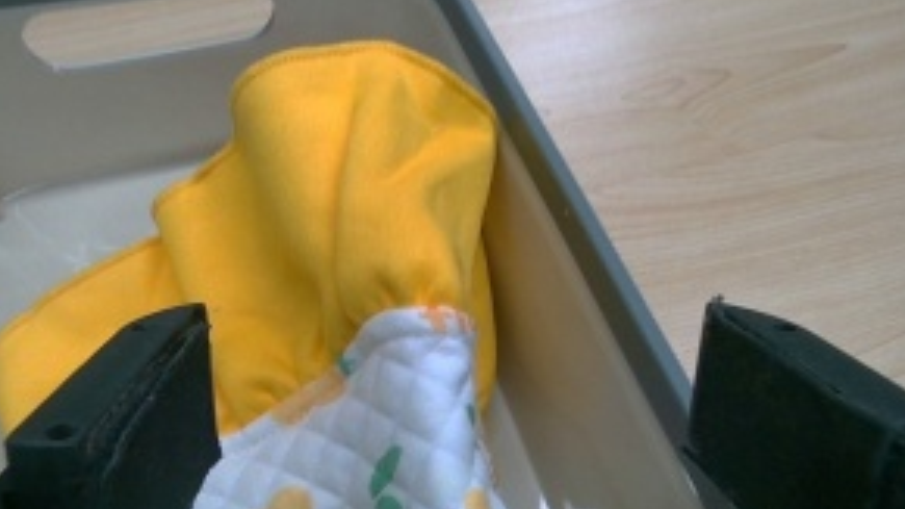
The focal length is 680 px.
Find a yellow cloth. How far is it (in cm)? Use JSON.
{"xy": [322, 223], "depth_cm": 15.9}
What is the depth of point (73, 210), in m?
0.266
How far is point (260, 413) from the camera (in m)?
0.177
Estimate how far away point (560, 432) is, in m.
0.197
